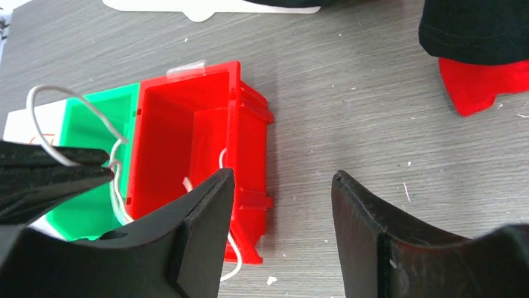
To get the red plastic bin at 204,115 over to the green plastic bin at 81,217, would it have to go right or left in the image? Format: JSON
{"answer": "left"}
In the image, does the red plastic bin at 204,115 appear up or down from the green plastic bin at 81,217? Format: JSON
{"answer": "up"}
